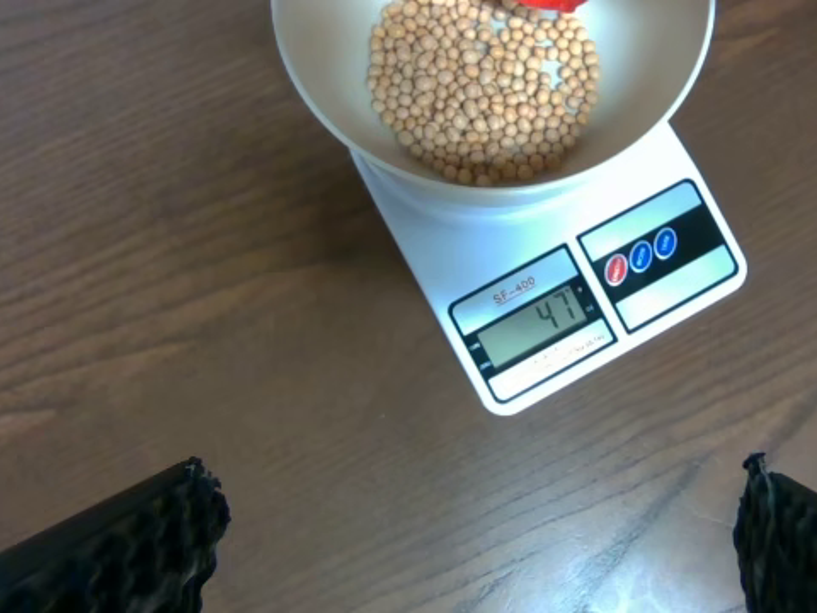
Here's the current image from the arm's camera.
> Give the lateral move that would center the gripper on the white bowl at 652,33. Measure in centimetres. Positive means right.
7.2
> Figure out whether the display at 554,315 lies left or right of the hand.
right
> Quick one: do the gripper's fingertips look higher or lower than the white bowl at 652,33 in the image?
Lower.
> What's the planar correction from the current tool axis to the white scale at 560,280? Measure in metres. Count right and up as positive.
0.037, -0.036
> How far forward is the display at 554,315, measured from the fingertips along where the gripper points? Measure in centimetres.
17.2
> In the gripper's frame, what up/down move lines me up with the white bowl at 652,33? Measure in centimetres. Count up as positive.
7.4
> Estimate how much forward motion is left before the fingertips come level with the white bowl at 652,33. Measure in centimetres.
19.3
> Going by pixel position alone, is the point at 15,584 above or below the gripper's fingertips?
Below.
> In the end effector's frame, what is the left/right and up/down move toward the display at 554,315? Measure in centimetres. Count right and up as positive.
3.4, -5.1
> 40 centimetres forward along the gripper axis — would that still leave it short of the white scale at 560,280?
No.
